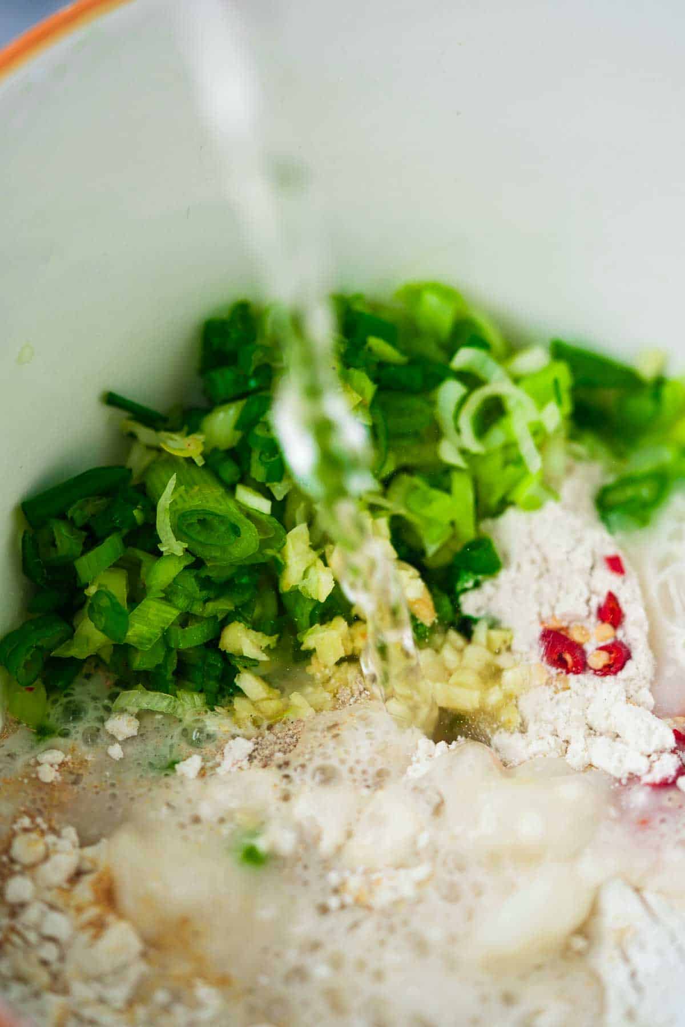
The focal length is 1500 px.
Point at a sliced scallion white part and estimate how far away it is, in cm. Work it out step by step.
Pixel: (447, 420)
Edge pixels: (448, 378), (452, 465)
Size in pixels = √((452 - 448)² + (465 - 378)²) = 87 px
Actual size ≈ 1.6 cm
Distance from the camera = focal length × actual size / size in pixels = 1500 × 1.6 / 87 = 27.6 cm
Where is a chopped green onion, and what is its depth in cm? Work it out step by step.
Pixel: (204, 513)
Edge pixels: (156, 461), (245, 557)
Size in pixels = √((245 - 156)² + (557 - 461)²) = 131 px
Actual size ≈ 2.2 cm
Distance from the camera = focal length × actual size / size in pixels = 1500 × 2.2 / 131 = 25.2 cm
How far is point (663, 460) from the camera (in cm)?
27.9
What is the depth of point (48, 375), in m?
0.24
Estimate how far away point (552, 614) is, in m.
0.26
